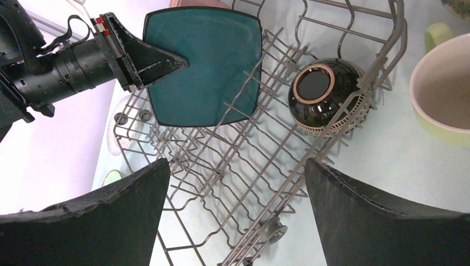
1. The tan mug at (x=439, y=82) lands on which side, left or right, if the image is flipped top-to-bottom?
right
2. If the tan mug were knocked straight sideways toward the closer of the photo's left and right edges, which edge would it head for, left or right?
right
